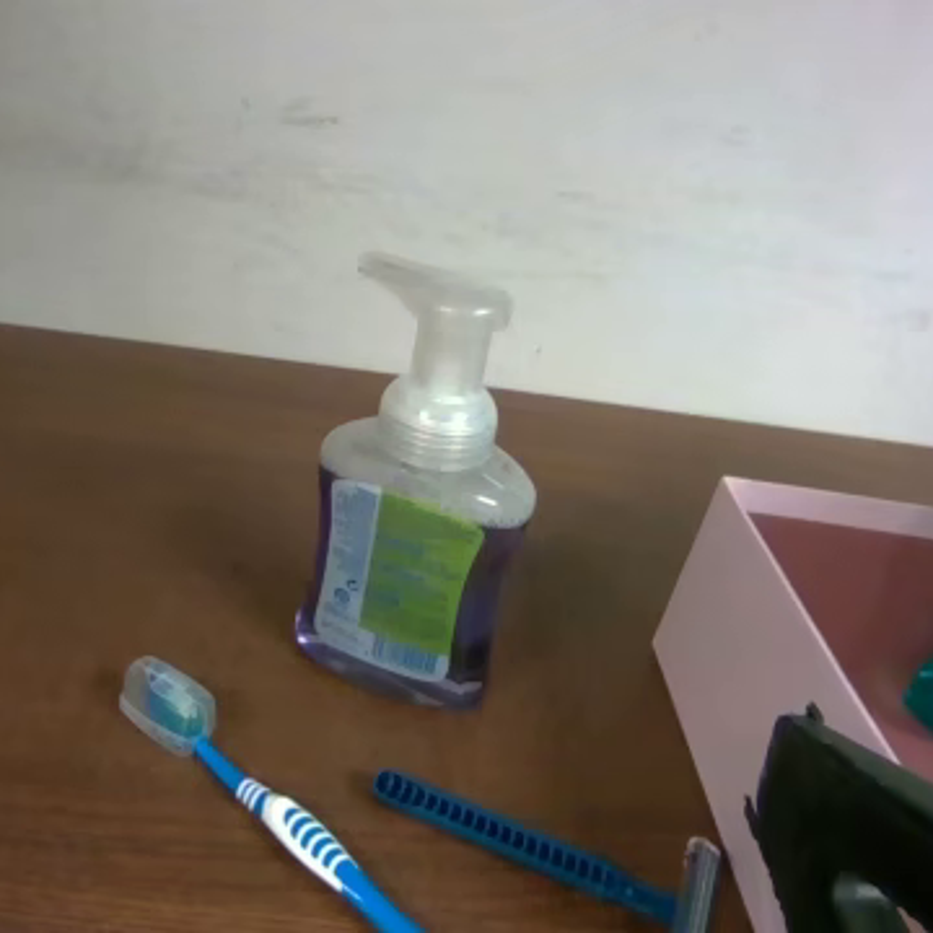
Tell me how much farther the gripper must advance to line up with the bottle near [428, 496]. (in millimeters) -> 186
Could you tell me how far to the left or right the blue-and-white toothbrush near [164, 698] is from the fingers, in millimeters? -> left 70
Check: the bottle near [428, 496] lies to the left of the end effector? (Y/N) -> N
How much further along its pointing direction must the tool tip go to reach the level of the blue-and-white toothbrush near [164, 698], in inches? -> 6.4
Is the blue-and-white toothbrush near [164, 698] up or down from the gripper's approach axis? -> down
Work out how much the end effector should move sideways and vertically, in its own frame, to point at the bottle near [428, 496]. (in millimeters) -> right 24; down 64
